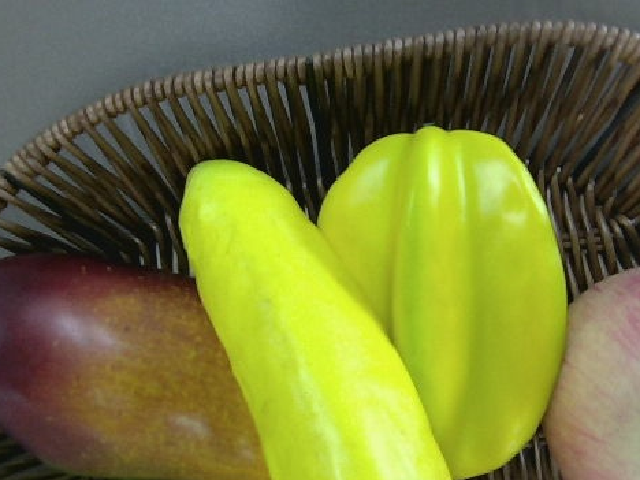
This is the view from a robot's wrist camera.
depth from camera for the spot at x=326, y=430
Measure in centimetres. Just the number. 14.0
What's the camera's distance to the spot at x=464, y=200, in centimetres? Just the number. 17.2
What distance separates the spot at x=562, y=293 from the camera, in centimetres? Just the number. 17.4
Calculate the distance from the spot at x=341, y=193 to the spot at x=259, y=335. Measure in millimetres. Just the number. 54
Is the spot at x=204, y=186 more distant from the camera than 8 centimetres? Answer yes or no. yes
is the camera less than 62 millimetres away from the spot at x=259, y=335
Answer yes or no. no
